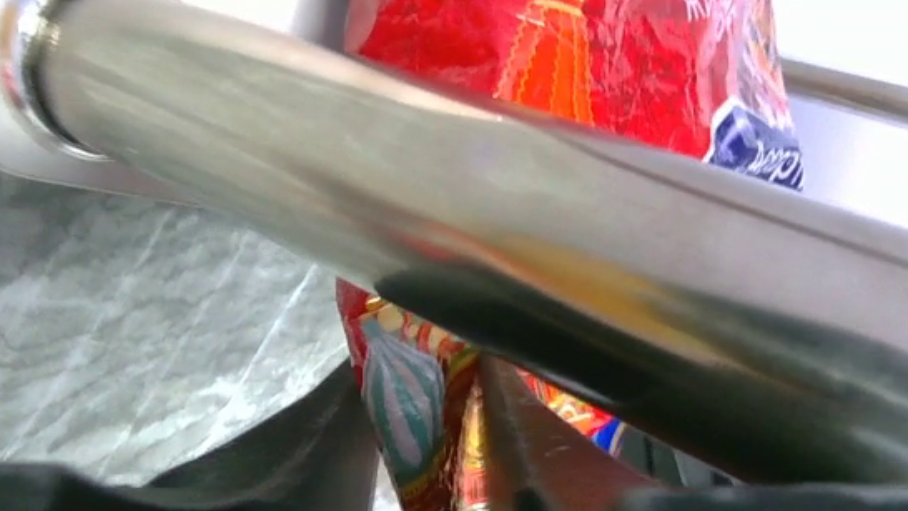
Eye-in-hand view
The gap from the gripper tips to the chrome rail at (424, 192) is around 8.5cm.
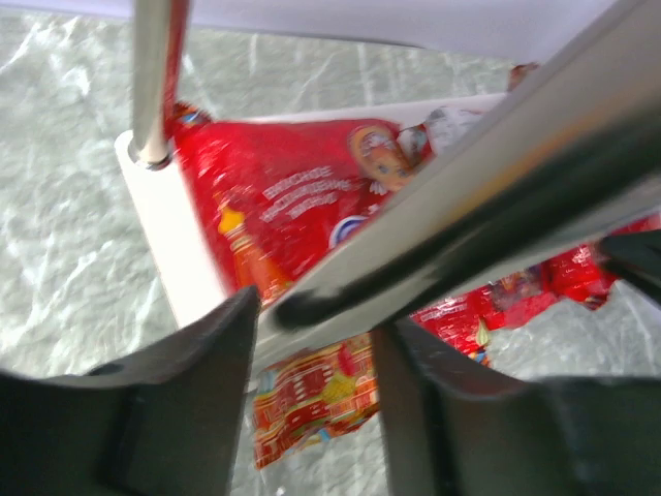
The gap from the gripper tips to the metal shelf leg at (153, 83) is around 15.6cm.
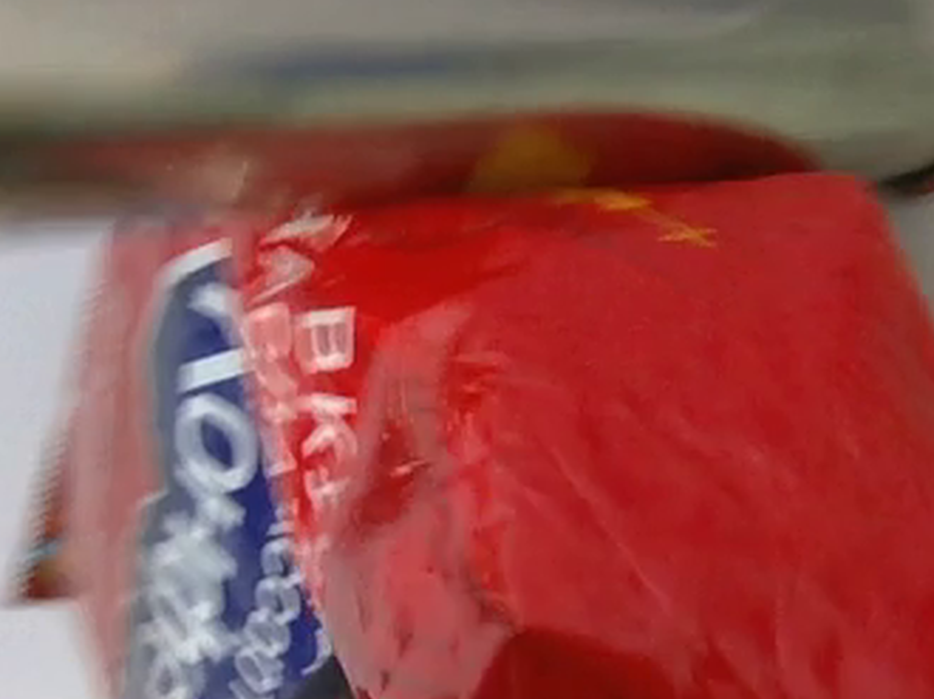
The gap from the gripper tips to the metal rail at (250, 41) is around 8.2cm.
